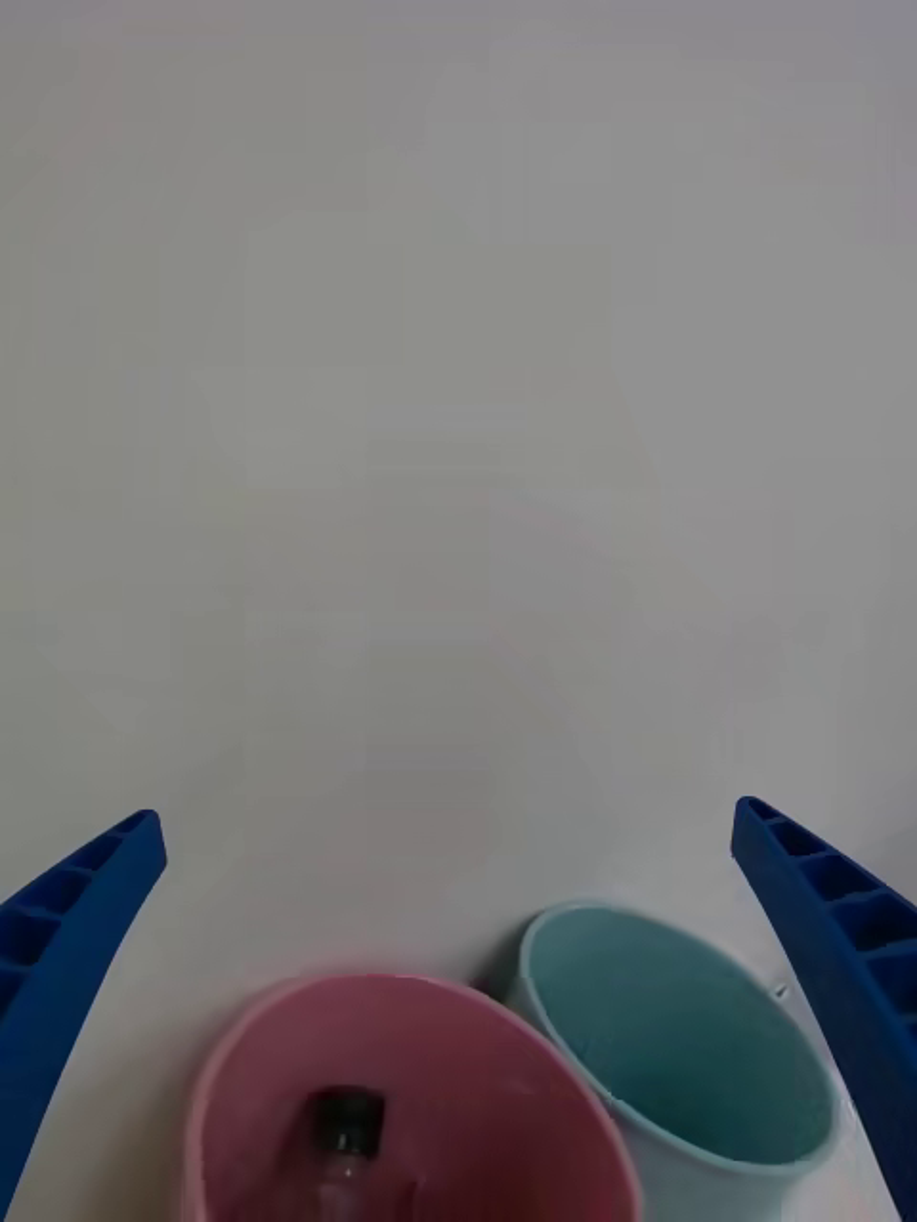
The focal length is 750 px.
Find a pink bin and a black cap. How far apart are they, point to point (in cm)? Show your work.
Pink bin: pixel (476, 1110), depth ≈ 33.4 cm
Black cap: pixel (339, 1117), depth ≈ 31.5 cm
Difference in the image plane ≈ 5.9 cm
Depth difference = 33.4 − 31.5 = 1.9 cm
Distance = √(difference in the image plane² + depth difference²) = √(5.9² + 1.9²) = 6.2 cm
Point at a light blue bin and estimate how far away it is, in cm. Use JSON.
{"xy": [707, 1093], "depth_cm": 41.7}
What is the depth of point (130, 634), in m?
0.219
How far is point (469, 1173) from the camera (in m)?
0.330
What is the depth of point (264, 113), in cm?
19.0
